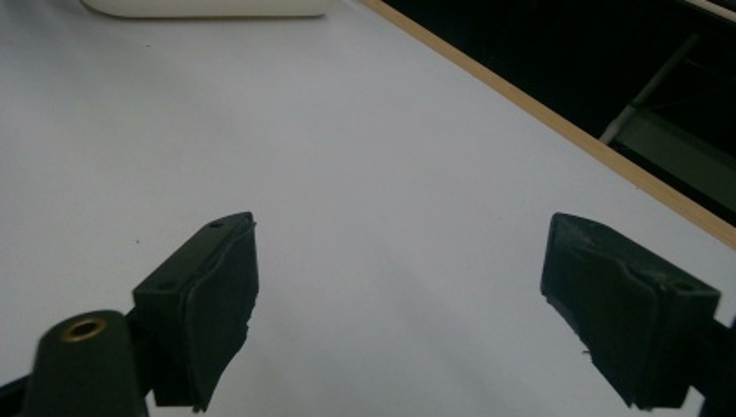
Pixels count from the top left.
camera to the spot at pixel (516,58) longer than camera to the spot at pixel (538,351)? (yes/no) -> Yes
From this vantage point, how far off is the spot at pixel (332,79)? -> 13.1 inches
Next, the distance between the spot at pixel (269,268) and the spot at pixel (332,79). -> 8.1 inches
